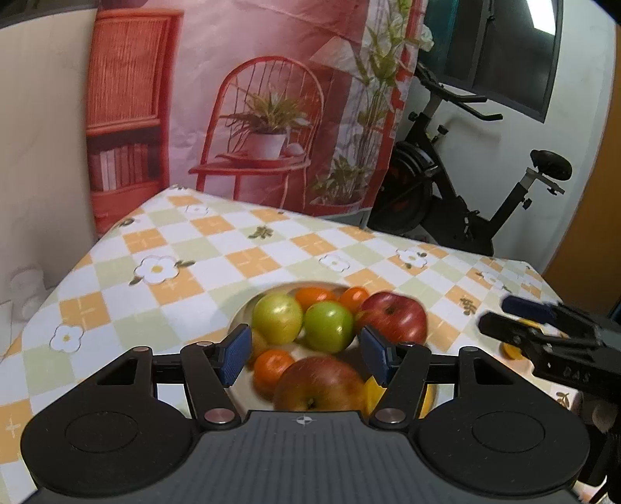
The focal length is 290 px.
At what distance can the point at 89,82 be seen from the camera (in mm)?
405

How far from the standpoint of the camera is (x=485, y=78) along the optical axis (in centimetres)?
117.0

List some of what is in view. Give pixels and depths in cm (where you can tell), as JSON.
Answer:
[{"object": "checked tablecloth", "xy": [194, 252], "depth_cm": 35.8}, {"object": "exercise bike", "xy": [445, 183], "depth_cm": 121.5}, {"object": "yellow fruit", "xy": [373, 392]}, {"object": "printed pink backdrop", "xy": [252, 116], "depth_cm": 75.2}, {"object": "red-yellow apple", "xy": [320, 384]}, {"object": "pale bowl", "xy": [243, 310], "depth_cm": 25.5}]

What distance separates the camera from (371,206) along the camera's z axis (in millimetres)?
1432

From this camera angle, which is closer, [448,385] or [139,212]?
[448,385]

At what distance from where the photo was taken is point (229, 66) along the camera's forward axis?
0.610 m

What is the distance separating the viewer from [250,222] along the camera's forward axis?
0.457m

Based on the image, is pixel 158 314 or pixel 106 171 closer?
pixel 158 314

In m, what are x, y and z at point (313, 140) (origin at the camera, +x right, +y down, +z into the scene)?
(0.027, -0.422, 0.952)

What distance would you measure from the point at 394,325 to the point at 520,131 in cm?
149.8

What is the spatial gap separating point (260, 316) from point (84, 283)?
8.59 inches

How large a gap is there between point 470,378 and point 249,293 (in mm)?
271

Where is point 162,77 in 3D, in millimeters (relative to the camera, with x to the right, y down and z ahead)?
(-332, -430, 515)

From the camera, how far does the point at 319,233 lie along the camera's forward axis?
0.471 metres

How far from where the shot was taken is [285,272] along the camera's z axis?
1.194 ft

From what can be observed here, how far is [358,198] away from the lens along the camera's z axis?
4.262 feet

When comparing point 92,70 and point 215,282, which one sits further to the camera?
point 92,70

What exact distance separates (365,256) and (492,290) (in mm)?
247
